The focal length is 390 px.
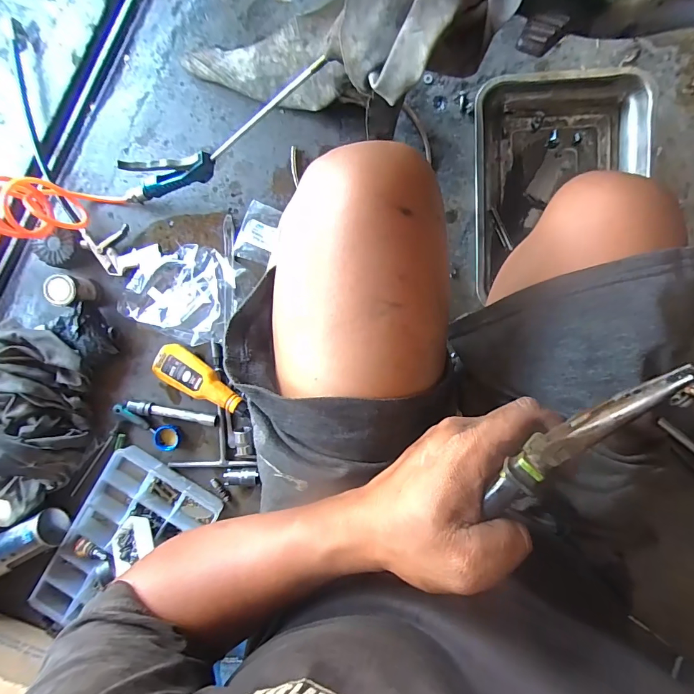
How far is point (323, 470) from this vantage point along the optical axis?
29.9 centimetres

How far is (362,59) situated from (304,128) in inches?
12.79

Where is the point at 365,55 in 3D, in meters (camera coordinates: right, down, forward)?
(0.015, -0.243, 0.322)

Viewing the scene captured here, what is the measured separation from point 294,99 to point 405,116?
177 mm

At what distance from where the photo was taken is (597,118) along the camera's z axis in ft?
1.908

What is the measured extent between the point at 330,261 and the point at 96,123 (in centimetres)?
65.3

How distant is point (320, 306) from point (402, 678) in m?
0.211

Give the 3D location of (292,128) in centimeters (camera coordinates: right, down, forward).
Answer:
(-8.8, -35.4, 62.3)

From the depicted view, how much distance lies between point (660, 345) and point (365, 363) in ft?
0.708

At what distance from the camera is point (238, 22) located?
0.620 metres

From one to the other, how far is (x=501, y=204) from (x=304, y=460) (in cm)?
53.9

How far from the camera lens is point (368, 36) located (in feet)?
1.031

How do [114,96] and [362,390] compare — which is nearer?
[362,390]

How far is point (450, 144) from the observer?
0.613 meters

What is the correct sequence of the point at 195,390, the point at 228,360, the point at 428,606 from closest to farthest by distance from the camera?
the point at 428,606
the point at 228,360
the point at 195,390

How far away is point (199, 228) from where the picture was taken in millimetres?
651

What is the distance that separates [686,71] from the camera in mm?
581

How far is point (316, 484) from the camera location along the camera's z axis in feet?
0.991

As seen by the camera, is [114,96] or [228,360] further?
[114,96]

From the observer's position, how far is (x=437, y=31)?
0.291m

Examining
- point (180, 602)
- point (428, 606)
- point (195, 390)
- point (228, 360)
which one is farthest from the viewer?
point (195, 390)

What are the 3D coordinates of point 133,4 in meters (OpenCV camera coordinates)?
(-0.354, -0.569, 0.640)

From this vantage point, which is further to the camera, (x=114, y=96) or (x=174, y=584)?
(x=114, y=96)
